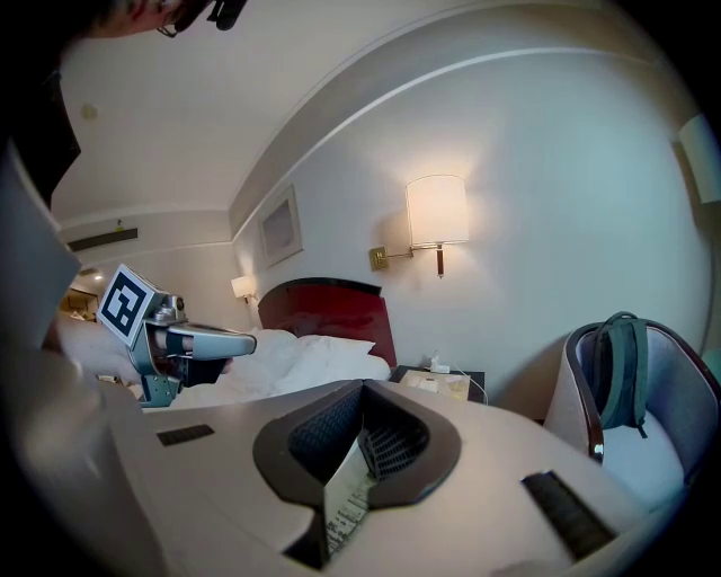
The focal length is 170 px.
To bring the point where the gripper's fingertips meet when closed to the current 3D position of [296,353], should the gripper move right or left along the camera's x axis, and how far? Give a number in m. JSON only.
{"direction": "left", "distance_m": 0.404}

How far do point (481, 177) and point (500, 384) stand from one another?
1.063m

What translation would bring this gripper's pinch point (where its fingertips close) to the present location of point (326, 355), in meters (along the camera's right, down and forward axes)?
(-0.191, 0.294, 0.802)

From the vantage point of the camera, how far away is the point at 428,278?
0.852m

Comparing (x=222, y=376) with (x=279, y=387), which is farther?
(x=222, y=376)

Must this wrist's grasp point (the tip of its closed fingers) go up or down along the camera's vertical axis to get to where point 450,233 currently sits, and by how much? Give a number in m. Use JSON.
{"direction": "up", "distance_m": 0.270}

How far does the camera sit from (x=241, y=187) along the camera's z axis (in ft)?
6.583

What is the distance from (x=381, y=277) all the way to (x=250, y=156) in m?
2.283

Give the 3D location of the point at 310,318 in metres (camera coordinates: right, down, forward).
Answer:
(-0.457, 0.222, 1.470)

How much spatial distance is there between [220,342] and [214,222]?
3.427m

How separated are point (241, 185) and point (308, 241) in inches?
76.53

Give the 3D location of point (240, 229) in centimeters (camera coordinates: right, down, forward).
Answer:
(-184.3, -97.8, 217.9)

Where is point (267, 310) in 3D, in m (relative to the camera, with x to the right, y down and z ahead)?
(-1.206, 0.218, 2.013)

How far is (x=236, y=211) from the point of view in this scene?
2231mm

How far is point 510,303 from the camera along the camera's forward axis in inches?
25.24

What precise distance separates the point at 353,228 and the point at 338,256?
225 millimetres

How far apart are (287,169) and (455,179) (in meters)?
1.494

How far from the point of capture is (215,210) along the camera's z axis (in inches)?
89.33

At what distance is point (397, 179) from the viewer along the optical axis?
0.818 meters

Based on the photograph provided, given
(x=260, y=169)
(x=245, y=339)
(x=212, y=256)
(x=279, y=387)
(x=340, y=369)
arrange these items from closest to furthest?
(x=245, y=339), (x=279, y=387), (x=340, y=369), (x=260, y=169), (x=212, y=256)

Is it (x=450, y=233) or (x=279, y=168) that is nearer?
(x=450, y=233)

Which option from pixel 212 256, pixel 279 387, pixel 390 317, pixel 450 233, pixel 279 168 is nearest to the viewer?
pixel 450 233

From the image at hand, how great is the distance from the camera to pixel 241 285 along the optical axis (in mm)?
2071

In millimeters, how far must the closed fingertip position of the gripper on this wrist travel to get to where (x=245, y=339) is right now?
156

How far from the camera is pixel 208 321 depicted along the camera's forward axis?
2.091m

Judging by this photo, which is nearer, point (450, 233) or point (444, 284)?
point (450, 233)

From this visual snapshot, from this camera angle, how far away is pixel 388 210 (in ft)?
2.918
